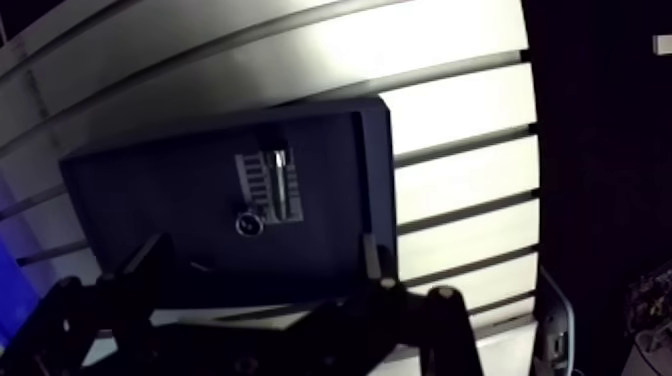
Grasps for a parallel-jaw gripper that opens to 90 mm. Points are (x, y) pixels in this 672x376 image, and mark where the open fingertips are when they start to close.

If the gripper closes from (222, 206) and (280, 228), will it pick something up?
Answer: Yes

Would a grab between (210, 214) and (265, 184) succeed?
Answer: No

